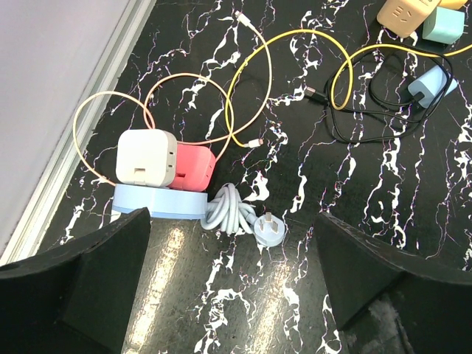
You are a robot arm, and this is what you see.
If someone who confuses left with right were asked to point at the object on the left here, which would they point at, the white cube adapter near (146, 158) or the plug near (269, 228)?
(A) the white cube adapter (B) the plug
B
After rotating the image 180 degrees, is the plug near (269, 228) on the left or right of the white cube adapter near (146, 158)?
(A) right (B) left
B
